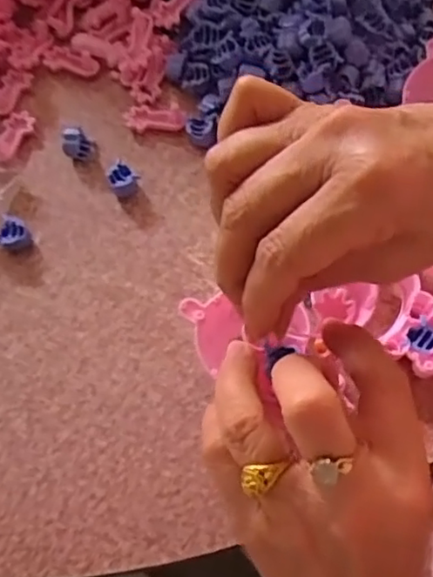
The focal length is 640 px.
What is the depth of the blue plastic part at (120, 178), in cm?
40.5
